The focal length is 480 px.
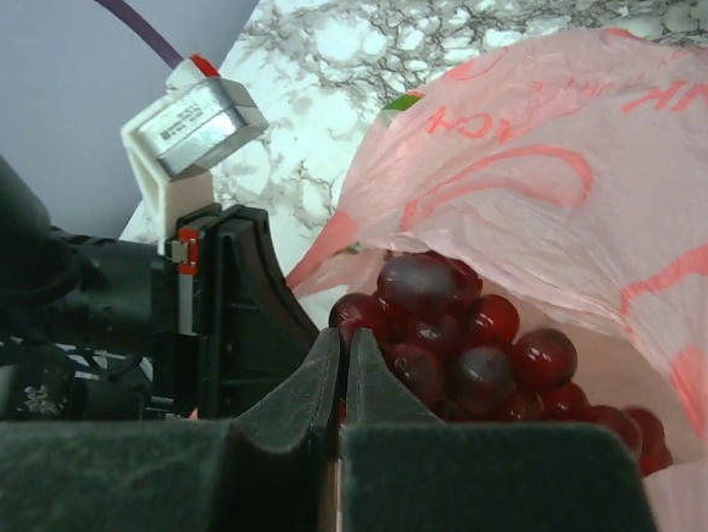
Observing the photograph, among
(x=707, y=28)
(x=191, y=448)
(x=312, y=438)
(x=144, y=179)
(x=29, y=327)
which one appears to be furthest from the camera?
(x=707, y=28)

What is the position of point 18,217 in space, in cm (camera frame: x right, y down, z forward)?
(-13.2, -1.9, 19.1)

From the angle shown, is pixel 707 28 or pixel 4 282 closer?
pixel 4 282

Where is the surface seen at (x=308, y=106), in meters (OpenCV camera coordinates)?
(-0.044, -0.157, 0.477)

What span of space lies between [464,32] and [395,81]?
0.223ft

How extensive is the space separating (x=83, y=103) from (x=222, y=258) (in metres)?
0.504

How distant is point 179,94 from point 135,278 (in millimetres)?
83

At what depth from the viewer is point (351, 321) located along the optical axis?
0.513 feet

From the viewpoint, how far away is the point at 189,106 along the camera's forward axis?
0.189 m

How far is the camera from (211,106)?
188mm

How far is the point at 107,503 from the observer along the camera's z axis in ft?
0.099

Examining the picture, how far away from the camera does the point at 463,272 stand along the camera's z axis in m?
0.170

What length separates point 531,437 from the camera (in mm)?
32

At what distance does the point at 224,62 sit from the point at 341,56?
213 mm

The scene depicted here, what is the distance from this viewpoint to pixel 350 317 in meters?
0.158

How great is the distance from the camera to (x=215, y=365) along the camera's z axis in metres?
0.220

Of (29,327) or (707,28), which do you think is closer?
(29,327)

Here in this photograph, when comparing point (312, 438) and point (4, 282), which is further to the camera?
point (4, 282)

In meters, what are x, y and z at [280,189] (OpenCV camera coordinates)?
(-0.069, -0.072, 0.457)

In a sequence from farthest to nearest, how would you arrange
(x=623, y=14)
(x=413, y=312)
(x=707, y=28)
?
(x=623, y=14) → (x=707, y=28) → (x=413, y=312)

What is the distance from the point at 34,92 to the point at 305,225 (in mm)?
385

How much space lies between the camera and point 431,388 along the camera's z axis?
0.143 metres

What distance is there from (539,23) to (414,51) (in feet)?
0.353
